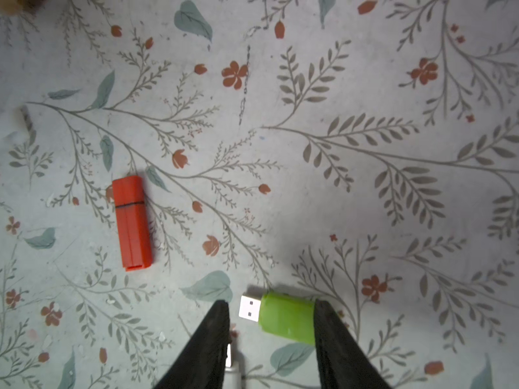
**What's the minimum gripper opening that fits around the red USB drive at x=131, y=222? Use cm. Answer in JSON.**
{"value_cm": 1.9}

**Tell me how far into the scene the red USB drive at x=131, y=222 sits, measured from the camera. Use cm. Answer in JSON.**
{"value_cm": 13.8}

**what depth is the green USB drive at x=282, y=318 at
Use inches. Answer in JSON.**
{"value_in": 4.8}

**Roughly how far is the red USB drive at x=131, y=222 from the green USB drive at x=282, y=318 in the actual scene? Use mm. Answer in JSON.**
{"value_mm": 107}

